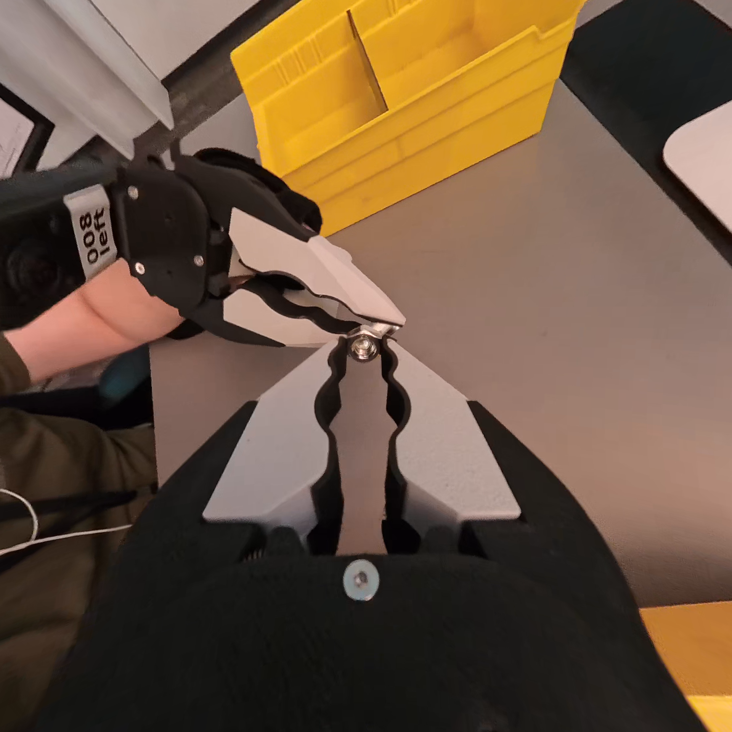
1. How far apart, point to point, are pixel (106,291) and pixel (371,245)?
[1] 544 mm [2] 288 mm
[2]
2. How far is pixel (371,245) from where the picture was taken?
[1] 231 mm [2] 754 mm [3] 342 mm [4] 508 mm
[3]
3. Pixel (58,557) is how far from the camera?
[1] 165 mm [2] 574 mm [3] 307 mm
[3]
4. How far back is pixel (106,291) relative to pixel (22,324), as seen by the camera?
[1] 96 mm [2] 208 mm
[2]
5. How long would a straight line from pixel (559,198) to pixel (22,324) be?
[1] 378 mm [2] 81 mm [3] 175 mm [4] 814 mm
[1]
